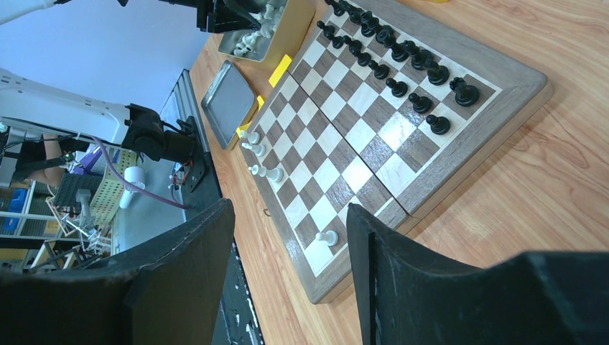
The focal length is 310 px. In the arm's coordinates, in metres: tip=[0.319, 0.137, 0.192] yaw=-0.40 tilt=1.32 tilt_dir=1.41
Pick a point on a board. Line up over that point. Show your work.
Board: pixel (419, 162)
Spot straight below the gripper: (433, 241)
Offset right in the image ≈ 0.008 m, ignoring height (the point only appears left of the landing spot because of the viewpoint)
Offset up in the image ≈ 0.066 m
Image right, in the arm's axes = (cos(yaw), sin(yaw)) = (cos(-0.40), sin(-0.40)) = (0.921, -0.389)
Image up, in the arm's axes = (-sin(yaw), cos(yaw)) = (0.389, 0.921)
Move = offset right * image right + offset up * image up = 0.008 * (0.921, -0.389) + 0.066 * (0.389, 0.921) = (0.033, 0.058) m
Target = tip + move = (0.319, 0.137) + (0.033, 0.058) = (0.352, 0.195) m
Distance to move = sqrt(0.033^2 + 0.058^2) = 0.067 m
Already lined up (within 0.02 m)? 0.067 >= 0.02, so no
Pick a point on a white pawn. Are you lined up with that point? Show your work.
White pawn: pixel (328, 236)
Spot straight below the gripper: (433, 241)
Offset right in the image ≈ -0.095 m
Offset up in the image ≈ 0.011 m
Image right, in the arm's axes = (cos(yaw), sin(yaw)) = (cos(-0.40), sin(-0.40)) = (0.921, -0.389)
Image up, in the arm's axes = (-sin(yaw), cos(yaw)) = (0.389, 0.921)
Move = offset right * image right + offset up * image up = -0.095 * (0.921, -0.389) + 0.011 * (0.389, 0.921) = (-0.083, 0.047) m
Target = tip + move = (0.319, 0.137) + (-0.083, 0.047) = (0.236, 0.184) m
Distance to move = sqrt((-0.083)^2 + 0.047^2) = 0.095 m
Lined up (within 0.02 m)? 0.095 >= 0.02, so no
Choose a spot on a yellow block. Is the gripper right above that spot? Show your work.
Yellow block: pixel (282, 67)
Spot straight below the gripper: (433, 241)
Offset right in the image ≈ -0.180 m
Offset up in the image ≈ 0.271 m
Image right, in the arm's axes = (cos(yaw), sin(yaw)) = (cos(-0.40), sin(-0.40)) = (0.921, -0.389)
Image up, in the arm's axes = (-sin(yaw), cos(yaw)) = (0.389, 0.921)
Move = offset right * image right + offset up * image up = -0.180 * (0.921, -0.389) + 0.271 * (0.389, 0.921) = (-0.060, 0.320) m
Target = tip + move = (0.319, 0.137) + (-0.060, 0.320) = (0.259, 0.457) m
Distance to move = sqrt((-0.060)^2 + 0.320^2) = 0.326 m
Lined up (within 0.02 m)? 0.326 >= 0.02, so no
